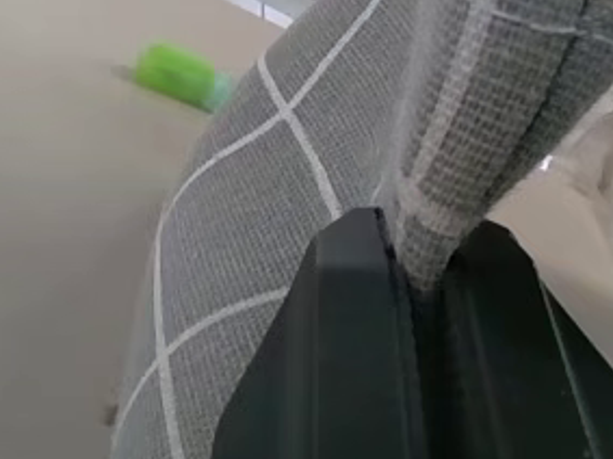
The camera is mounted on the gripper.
Out of the spot at (81, 174) and the spot at (5, 247), which one is the farther away?
=> The more distant is the spot at (81, 174).
How do the spot at (74, 172) and the spot at (280, 338) compare, which is closer to the camera?
=> Looks like the spot at (280, 338).
How far back from the lens is the spot at (523, 44)?
=> About 6 centimeters.
What's the camera depth reading for the spot at (371, 379)?
=> About 6 centimeters from the camera.
